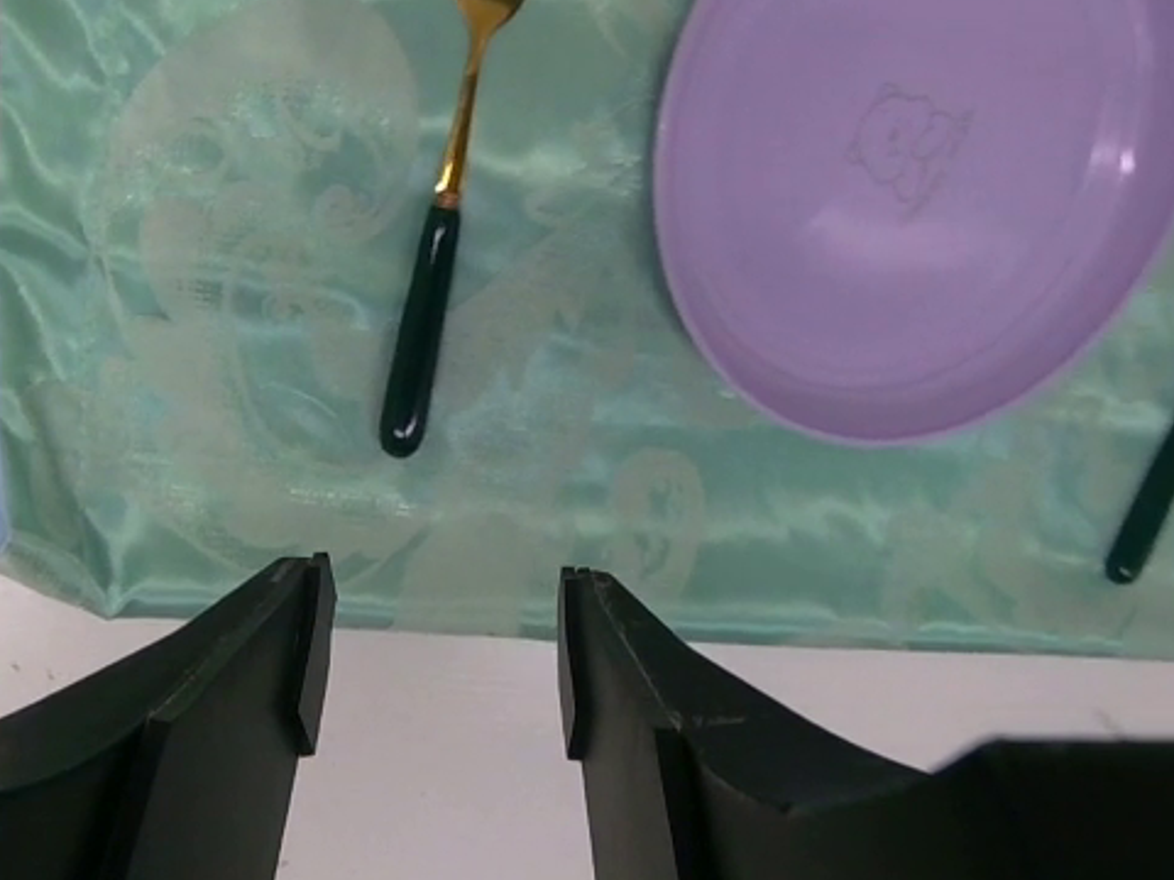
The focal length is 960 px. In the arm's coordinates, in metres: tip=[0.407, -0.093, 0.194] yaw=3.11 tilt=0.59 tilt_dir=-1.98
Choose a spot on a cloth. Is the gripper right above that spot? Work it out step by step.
Cloth: pixel (228, 55)
Where the gripper would land: (330, 351)
Error right in the picture ~ -0.025 m
Error up in the picture ~ 0.087 m
Picture right, in the arm's axes = (cos(yaw), sin(yaw)) = (cos(3.11), sin(3.11)) = (-1.000, 0.032)
Picture up, in the arm's axes = (-sin(yaw), cos(yaw)) = (-0.032, -1.000)
Move = error right * picture right + error up * picture up = -0.025 * (-1.000, 0.032) + 0.087 * (-0.032, -1.000) = (0.022, -0.088) m
Target = tip + move = (0.407, -0.093) + (0.022, -0.088) = (0.429, -0.181) m
Length of the move = sqrt(0.022**2 + (-0.088)**2) = 0.091 m
Lined up (within 0.02 m)? 0.091 >= 0.02, so no
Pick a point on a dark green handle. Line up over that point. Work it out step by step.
Dark green handle: pixel (1143, 524)
Where the gripper would land: (330, 351)
Error right in the picture ~ 0.339 m
Error up in the picture ~ -0.086 m
Picture right, in the arm's axes = (cos(yaw), sin(yaw)) = (cos(3.11), sin(3.11)) = (-1.000, 0.032)
Picture up, in the arm's axes = (-sin(yaw), cos(yaw)) = (-0.032, -1.000)
Move = error right * picture right + error up * picture up = 0.339 * (-1.000, 0.032) + (-0.086) * (-0.032, -1.000) = (-0.336, 0.097) m
Target = tip + move = (0.407, -0.093) + (-0.336, 0.097) = (0.071, 0.004) m
Length of the move = sqrt((-0.336)**2 + 0.097**2) = 0.350 m
Already lined up (within 0.02 m)? 0.350 >= 0.02, so no
